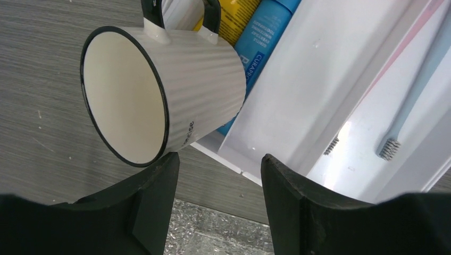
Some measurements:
Q1. Relative to where the hand is now, is the white tray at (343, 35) left or right?
A1. right

Q2. What distance along the pointing axis separates the jaws from the white tray? Round it. Spell it out.
A2. twelve centimetres

Q3. What's the lateral misalignment of the glazed beige mug relative to the jaws? Round it. Spell it out.
A3. left by three centimetres

